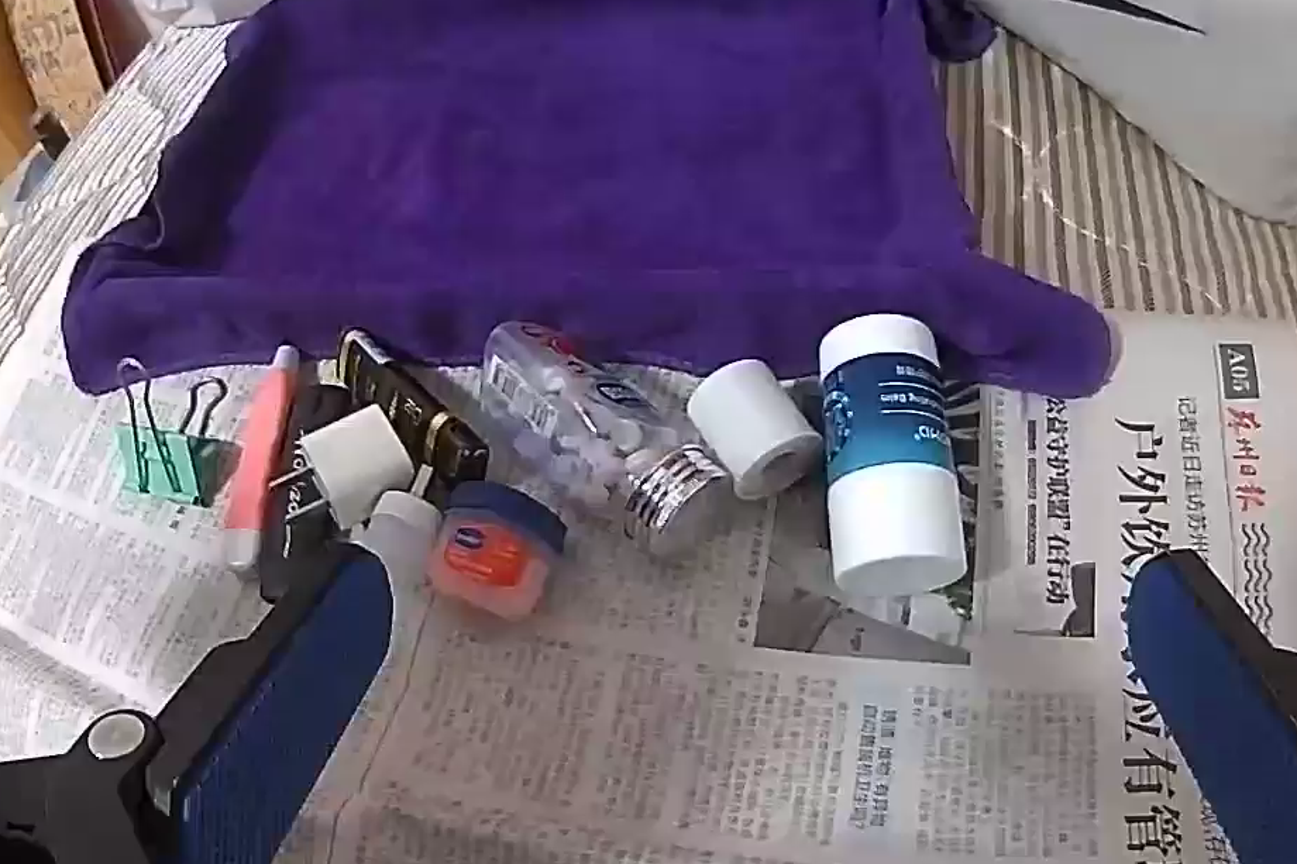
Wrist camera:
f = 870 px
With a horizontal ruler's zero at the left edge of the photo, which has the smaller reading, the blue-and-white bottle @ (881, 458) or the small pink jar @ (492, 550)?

the small pink jar

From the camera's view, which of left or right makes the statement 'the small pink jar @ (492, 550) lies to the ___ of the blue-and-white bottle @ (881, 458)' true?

left

